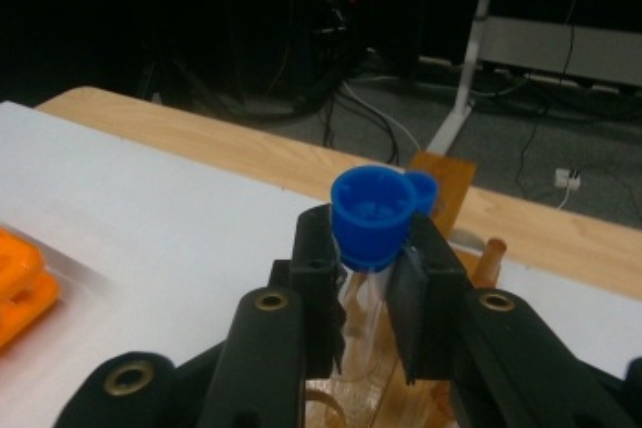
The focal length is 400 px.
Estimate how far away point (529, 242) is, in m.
0.320
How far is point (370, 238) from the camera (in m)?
0.074
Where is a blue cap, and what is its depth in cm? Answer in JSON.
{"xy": [374, 192], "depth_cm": 8.0}
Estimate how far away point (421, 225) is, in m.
0.092
